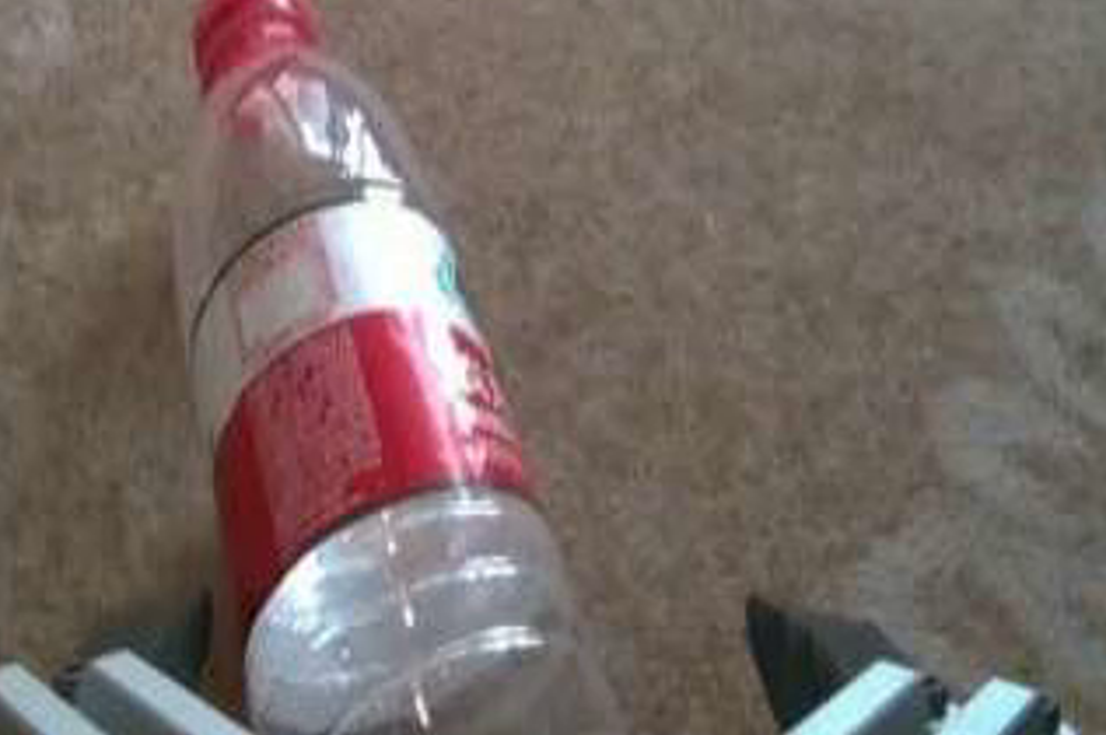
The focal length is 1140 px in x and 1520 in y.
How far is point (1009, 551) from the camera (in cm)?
26.9
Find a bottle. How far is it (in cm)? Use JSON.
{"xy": [397, 575], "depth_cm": 19.1}
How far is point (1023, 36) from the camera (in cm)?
37.7
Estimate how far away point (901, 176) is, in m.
0.34
